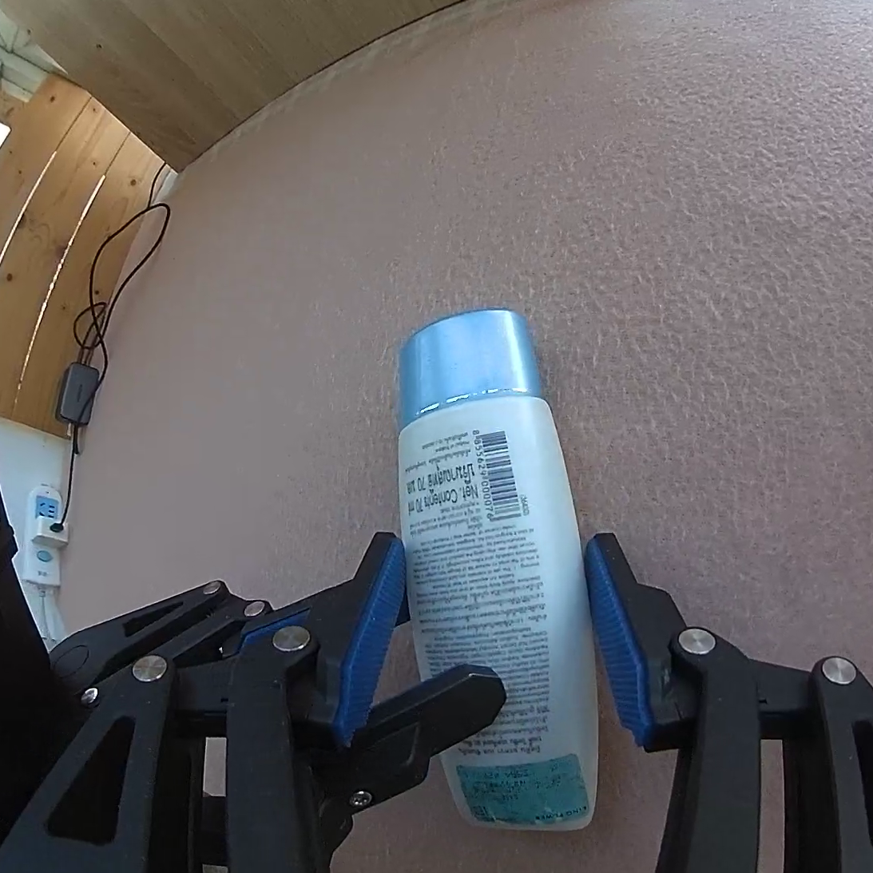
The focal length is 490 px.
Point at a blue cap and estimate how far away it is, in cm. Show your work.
Position in the image: (470, 356)
Edges: (399, 378), (532, 347)
Size in pixels = sqrt((532 - 399)^2 + (378 - 347)^2) = 137 px
Physical size: about 3.8 cm
Depth = focal length * physical size / size in pixels = 490 * 3.8 / 137 = 13.6 cm
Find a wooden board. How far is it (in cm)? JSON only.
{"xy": [123, 194], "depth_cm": 48.6}
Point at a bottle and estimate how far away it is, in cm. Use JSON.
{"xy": [496, 583], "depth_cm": 10.8}
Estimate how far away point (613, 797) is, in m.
0.104
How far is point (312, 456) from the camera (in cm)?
19.4
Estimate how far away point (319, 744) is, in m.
0.063
